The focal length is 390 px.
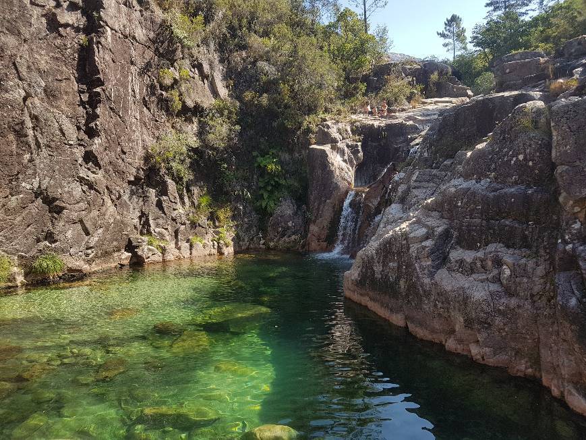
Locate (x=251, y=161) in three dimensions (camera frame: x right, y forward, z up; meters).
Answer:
(-2.43, 23.13, 3.44)

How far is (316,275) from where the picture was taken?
50.6ft

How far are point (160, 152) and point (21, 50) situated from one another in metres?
6.55

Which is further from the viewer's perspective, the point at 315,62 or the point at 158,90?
the point at 315,62

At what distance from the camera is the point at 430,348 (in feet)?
26.6

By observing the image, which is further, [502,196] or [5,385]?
[502,196]

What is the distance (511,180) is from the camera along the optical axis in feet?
25.9

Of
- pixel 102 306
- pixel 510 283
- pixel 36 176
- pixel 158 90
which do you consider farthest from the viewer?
pixel 158 90

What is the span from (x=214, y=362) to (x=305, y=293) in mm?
5476

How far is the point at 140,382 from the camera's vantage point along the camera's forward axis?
6674mm

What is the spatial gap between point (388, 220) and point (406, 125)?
13.0 meters

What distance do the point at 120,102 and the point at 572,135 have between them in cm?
1684

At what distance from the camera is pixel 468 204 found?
851 centimetres

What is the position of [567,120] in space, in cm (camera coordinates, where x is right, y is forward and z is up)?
(474, 676, 172)

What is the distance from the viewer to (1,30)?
13.2 meters

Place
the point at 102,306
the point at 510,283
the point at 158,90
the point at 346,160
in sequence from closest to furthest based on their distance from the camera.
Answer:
the point at 510,283, the point at 102,306, the point at 158,90, the point at 346,160

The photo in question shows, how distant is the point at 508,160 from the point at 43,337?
34.9ft

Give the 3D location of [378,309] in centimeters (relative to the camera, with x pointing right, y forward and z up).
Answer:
(223, 1022, -233)

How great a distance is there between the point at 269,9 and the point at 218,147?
12986 mm

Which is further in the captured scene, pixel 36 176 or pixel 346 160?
pixel 346 160

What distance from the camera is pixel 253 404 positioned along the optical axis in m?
6.14

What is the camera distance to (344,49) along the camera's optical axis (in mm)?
32777

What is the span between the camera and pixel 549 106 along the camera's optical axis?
26.0 ft
